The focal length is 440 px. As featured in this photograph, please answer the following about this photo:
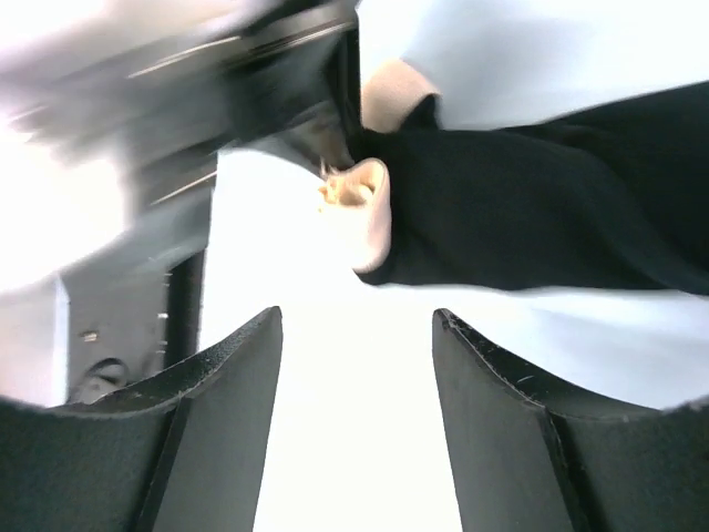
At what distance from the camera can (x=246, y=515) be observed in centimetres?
10.4

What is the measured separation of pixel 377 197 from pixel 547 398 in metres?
0.14

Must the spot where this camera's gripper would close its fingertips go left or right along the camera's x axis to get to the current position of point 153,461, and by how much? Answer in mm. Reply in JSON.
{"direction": "left", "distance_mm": 27}

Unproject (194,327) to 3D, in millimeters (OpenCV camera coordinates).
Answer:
(-122, 43, 318)

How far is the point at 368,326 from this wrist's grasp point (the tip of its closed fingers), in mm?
99

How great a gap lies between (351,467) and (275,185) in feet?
0.58

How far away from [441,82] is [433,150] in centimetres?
4.3

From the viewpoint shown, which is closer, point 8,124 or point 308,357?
point 8,124

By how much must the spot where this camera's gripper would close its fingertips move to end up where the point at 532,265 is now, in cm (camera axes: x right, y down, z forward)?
(7.9, -1.8, 4.5)

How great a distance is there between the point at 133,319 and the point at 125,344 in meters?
0.02

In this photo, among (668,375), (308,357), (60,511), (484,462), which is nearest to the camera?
(60,511)

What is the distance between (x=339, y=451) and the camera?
262 mm

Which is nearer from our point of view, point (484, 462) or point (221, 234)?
point (484, 462)

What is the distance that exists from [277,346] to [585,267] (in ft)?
0.44

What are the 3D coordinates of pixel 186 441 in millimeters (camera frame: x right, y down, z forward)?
(-28, 28, 69)

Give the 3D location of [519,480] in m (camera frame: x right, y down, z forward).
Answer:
(0.026, 0.034, 0.069)

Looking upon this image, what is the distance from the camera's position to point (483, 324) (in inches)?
8.60

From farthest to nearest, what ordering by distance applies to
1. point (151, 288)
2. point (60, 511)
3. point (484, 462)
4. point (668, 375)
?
1. point (151, 288)
2. point (668, 375)
3. point (484, 462)
4. point (60, 511)

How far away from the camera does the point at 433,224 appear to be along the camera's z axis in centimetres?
20.6

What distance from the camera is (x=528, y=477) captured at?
0.213ft

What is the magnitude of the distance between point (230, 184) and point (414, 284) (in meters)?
0.14

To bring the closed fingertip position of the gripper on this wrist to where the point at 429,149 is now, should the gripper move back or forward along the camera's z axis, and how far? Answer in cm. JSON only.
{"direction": "forward", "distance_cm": 5.5}

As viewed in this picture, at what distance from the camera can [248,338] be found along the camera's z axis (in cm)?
11.3

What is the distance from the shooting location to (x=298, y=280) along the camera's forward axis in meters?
0.27

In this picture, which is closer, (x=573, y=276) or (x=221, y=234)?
(x=573, y=276)

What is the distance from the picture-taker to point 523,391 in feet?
0.26

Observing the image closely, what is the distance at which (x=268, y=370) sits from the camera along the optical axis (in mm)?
126
